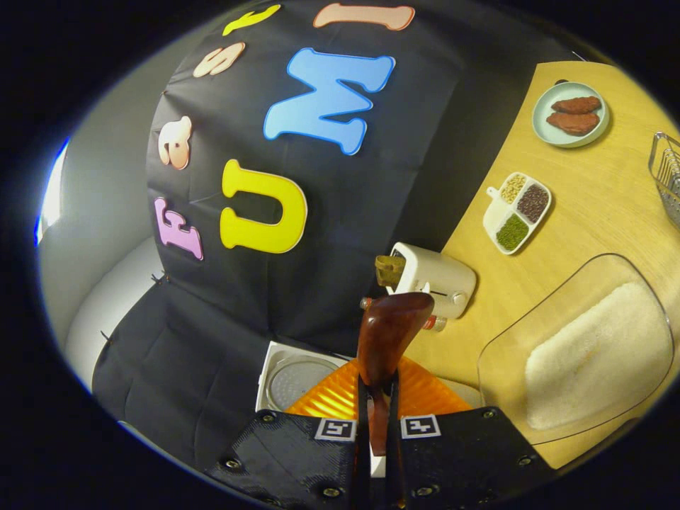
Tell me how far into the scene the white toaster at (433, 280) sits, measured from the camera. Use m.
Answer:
Approximately 0.406 meters.
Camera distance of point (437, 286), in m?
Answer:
Approximately 0.409 meters.
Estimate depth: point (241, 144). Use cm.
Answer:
Approximately 56.9 centimeters.
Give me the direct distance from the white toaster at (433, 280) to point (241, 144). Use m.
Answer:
Approximately 0.666 meters.
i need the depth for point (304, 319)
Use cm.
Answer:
Approximately 92.5 centimeters.
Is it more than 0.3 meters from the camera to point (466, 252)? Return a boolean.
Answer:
True
